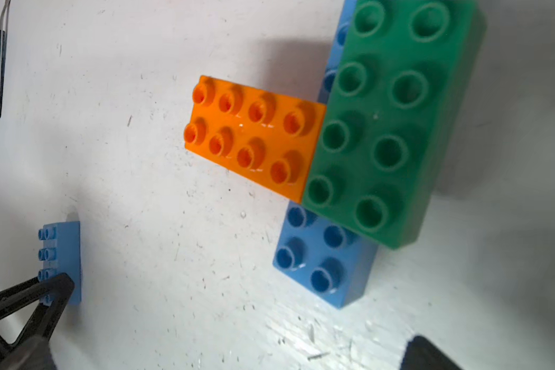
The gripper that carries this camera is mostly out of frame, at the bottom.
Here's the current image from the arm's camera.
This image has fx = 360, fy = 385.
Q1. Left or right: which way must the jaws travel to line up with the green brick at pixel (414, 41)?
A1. Going by the photo, right.

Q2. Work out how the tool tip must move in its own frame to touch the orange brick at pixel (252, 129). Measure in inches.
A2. Go 0.3 inches to the right, 1.4 inches up and 2.4 inches forward.

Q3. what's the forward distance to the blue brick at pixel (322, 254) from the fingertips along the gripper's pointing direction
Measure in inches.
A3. About 1.5 inches.

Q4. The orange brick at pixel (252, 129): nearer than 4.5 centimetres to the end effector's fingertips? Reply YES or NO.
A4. NO.

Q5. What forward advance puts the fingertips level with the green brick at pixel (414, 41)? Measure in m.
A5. That'd be 0.036 metres.

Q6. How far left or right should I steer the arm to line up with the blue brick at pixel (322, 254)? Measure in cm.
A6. It's 3.4 centimetres to the right.

